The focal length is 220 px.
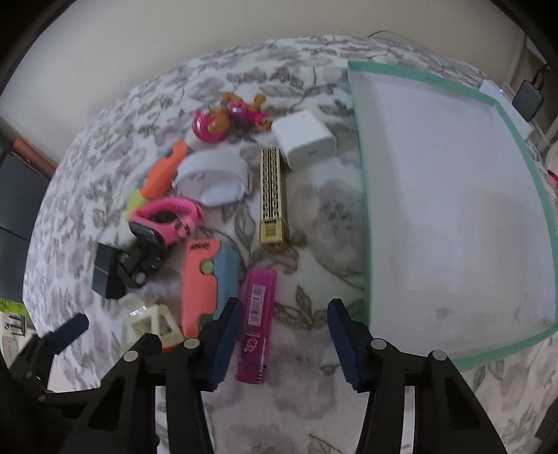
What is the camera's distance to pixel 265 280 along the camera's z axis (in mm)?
142

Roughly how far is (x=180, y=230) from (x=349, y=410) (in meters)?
0.18

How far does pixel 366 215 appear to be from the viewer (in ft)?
0.49

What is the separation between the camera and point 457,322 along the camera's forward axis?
0.11 meters

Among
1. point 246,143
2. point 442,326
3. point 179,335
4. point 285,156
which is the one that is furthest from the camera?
point 246,143

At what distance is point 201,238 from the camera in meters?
0.17

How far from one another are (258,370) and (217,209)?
5.18 inches

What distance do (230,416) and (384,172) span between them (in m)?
0.23

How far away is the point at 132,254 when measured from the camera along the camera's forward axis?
151 millimetres

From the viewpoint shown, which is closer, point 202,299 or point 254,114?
point 202,299

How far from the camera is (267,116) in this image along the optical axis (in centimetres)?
18.8

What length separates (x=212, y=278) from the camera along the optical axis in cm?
13.9

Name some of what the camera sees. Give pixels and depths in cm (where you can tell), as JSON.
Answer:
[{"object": "teal-rimmed white tray", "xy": [453, 215], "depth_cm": 13.3}, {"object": "white band", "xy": [212, 177]}, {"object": "magenta lighter", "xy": [256, 321], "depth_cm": 13.3}, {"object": "white charger", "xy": [303, 139], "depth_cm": 14.9}, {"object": "pink watch", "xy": [167, 216], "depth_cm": 16.9}, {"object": "gold bar", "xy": [271, 195], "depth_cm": 14.8}]

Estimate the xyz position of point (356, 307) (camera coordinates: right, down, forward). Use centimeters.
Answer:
(5.0, 4.1, 13.4)

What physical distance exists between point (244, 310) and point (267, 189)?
0.279ft

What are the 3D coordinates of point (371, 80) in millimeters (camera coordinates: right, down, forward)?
(108, -201, 187)

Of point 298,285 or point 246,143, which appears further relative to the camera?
point 246,143

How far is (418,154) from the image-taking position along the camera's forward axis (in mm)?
153
